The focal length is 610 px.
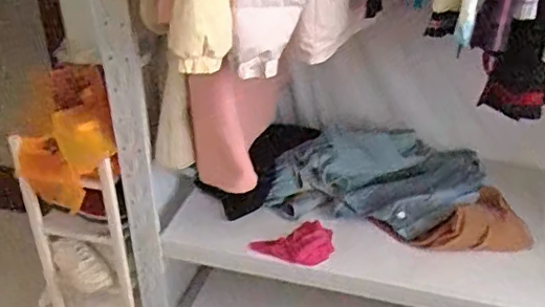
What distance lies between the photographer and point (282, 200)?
1.488 meters

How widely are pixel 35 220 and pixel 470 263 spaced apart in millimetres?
1204

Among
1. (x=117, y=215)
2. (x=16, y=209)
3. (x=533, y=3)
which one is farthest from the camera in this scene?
(x=16, y=209)

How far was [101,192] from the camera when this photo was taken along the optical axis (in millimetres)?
1363

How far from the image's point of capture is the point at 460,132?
1714mm

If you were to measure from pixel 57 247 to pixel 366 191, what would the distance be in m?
0.784

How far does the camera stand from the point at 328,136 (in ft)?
5.332

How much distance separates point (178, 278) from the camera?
1.508m

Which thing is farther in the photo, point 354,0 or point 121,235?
point 121,235

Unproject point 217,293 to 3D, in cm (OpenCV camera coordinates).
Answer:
(-13.7, 35.1, 151.3)

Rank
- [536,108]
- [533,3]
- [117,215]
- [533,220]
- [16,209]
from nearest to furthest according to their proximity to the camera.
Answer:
[533,3], [536,108], [117,215], [533,220], [16,209]

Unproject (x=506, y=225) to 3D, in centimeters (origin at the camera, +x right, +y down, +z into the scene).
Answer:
(55.4, 17.1, 143.2)

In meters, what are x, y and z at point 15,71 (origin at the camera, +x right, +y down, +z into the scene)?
(-0.507, -0.161, 1.195)

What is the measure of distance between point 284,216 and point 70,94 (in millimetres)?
570

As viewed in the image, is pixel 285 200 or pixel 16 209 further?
pixel 16 209

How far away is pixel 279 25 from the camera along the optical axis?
1.091 m

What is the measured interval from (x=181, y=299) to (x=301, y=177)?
435 mm

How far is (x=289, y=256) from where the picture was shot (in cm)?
140.6

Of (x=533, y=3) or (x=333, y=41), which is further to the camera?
(x=333, y=41)

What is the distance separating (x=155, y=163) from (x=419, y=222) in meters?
0.635

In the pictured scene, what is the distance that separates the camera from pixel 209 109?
1.372 metres

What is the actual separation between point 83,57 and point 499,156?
1.149 metres

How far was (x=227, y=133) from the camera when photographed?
1.388 metres
